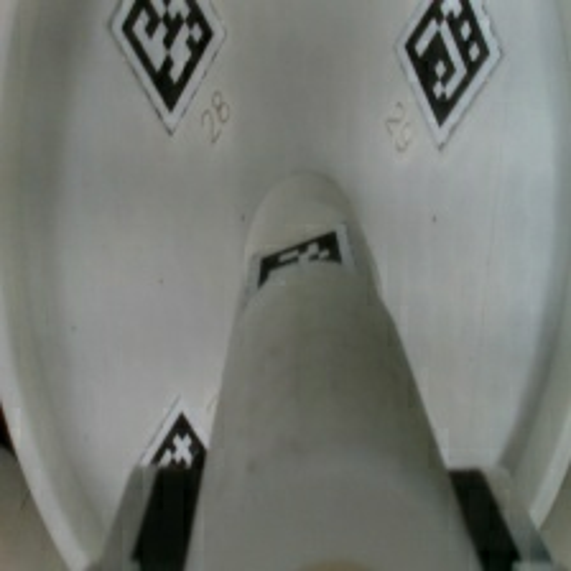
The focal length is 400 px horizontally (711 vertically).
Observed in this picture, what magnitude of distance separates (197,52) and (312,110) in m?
0.039

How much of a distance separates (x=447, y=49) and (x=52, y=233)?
0.137 meters

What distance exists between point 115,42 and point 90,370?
0.218 ft

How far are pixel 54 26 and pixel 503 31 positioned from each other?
143 millimetres

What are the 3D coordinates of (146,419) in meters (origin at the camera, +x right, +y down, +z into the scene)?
(-0.054, 0.029, 0.152)

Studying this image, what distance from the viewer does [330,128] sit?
13.6 centimetres

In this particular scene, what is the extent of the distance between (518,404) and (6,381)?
7.31 inches

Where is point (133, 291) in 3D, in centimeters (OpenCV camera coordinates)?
(-5.5, 0.2, 14.3)

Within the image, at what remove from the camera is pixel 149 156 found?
13.5 cm

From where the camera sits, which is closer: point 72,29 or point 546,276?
point 72,29

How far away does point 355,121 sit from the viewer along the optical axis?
0.136 m

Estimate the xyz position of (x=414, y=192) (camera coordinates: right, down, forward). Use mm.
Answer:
(44, -17, 142)

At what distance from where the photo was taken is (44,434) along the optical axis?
14.3 cm

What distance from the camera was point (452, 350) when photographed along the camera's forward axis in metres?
0.153

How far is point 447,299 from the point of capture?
0.150 m

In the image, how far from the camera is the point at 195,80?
13.1 cm

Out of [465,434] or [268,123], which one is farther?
[465,434]

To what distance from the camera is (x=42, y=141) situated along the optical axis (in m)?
0.131

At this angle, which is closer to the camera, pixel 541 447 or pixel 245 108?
pixel 245 108

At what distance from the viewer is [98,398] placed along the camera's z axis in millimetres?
150

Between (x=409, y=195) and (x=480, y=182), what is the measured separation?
0.99 inches
